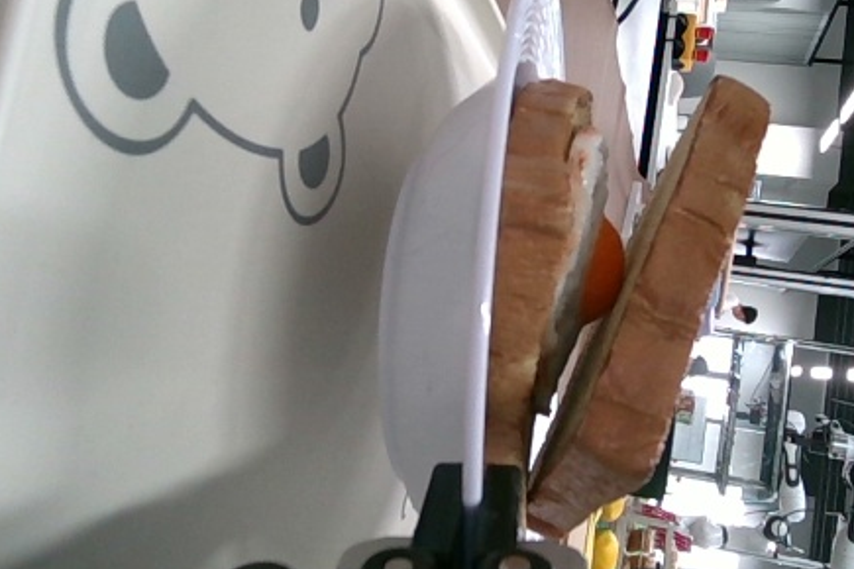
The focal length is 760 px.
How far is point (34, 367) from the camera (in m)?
0.120
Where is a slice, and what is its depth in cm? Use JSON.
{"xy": [605, 444], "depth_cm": 16.5}
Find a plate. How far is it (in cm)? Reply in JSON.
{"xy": [444, 230], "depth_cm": 15.7}
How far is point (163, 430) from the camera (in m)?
0.153
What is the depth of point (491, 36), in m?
0.330
